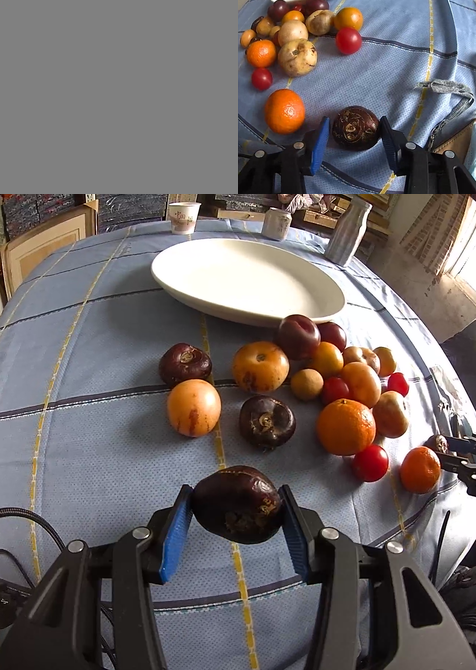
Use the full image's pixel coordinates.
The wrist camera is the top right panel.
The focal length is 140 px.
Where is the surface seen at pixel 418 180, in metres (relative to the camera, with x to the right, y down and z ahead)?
(0.029, 0.041, 0.051)

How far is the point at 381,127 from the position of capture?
0.366 ft

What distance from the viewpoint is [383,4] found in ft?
0.612

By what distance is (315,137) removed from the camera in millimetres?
89

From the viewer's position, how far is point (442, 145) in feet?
0.324

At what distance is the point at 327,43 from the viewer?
172 mm

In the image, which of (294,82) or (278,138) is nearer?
(278,138)

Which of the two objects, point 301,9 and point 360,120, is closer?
point 360,120

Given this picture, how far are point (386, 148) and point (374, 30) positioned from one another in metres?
0.149

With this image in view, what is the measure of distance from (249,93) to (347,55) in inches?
6.42

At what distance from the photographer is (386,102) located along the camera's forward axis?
0.439ft

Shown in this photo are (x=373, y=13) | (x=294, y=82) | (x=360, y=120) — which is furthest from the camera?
(x=373, y=13)

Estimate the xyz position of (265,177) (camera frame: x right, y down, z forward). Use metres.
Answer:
(-0.049, 0.045, 0.052)

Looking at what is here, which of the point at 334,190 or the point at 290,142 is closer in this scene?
the point at 334,190

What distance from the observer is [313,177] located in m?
0.115

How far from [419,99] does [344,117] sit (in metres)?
0.076

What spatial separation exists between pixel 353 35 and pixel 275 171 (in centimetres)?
14.3

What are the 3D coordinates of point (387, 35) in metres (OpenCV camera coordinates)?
(0.041, -0.080, 0.163)

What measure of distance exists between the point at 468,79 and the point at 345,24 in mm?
169

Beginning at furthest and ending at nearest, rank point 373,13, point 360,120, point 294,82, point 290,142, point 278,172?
point 373,13 → point 294,82 → point 290,142 → point 360,120 → point 278,172

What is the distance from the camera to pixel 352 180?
110 millimetres

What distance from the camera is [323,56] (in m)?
0.165

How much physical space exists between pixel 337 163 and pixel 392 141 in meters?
0.063
